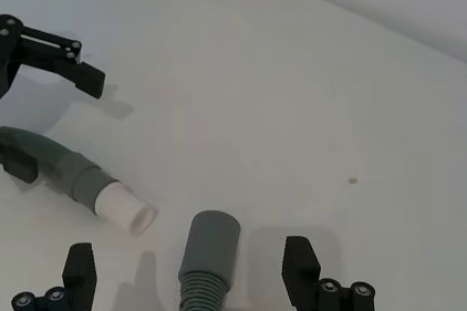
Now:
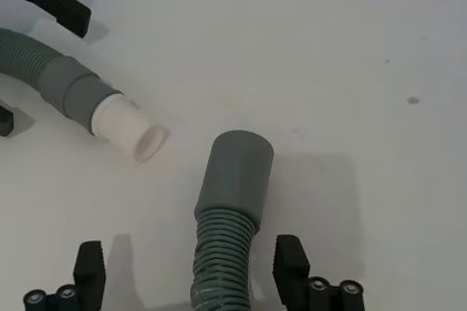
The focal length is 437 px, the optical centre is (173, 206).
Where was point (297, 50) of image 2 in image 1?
[259, 146]
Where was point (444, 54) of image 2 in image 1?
[373, 151]
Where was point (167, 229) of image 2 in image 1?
[156, 291]
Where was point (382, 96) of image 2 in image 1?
[326, 184]
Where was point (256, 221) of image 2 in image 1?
[227, 283]
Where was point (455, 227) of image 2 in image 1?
[383, 287]
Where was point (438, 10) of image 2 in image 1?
[368, 117]
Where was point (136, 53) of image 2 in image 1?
[131, 148]
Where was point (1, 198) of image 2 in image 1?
[18, 266]
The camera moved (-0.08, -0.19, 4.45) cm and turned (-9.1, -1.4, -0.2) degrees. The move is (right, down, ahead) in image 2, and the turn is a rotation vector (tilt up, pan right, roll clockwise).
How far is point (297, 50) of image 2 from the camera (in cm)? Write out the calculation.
Match in image 1: (259, 146)
Lens distortion: small
Without the rotation = (259, 146) rotated by (9.1, 1.4, 0.2) degrees = (274, 73)
Parallax in x = 274 - 297 = -23 px
Pixels from centre = 274 - 173 = 101 px
Depth = (focal length * move right - pixels from centre * move ahead) / parallax = (437 * (-0.08) - 101 * 4.45) / (-23) = (-34.96 - 449.45) / (-23) = -484.41 / (-23) = 21.1 cm
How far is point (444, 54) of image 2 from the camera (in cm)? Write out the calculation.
Match in image 1: (373, 151)
Lens distortion: small
Without the rotation = (373, 151) rotated by (9.1, 1.4, 0.2) degrees = (393, 78)
Parallax in x = 393 - 444 = -51 px
Pixels from centre = 393 - 173 = 220 px
Depth = (focal length * move right - pixels from centre * move ahead) / parallax = (437 * (-0.08) - 220 * 4.45) / (-51) = (-34.96 - 979) / (-51) = -1013.96 / (-51) = 19.9 cm
